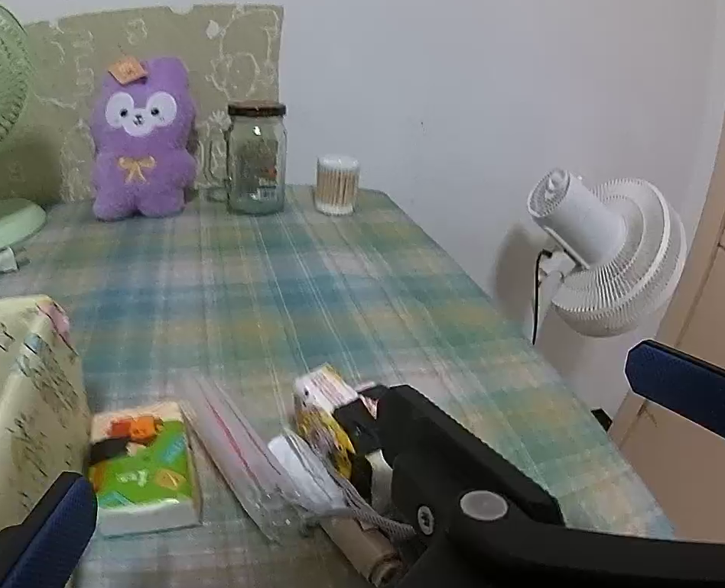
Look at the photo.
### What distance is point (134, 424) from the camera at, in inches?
8.8in

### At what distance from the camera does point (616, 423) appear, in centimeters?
126.4cm

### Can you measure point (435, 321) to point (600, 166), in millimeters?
687mm

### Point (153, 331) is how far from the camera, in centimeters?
33.7cm

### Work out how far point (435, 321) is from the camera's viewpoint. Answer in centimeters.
40.2cm

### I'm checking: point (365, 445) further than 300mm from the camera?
no

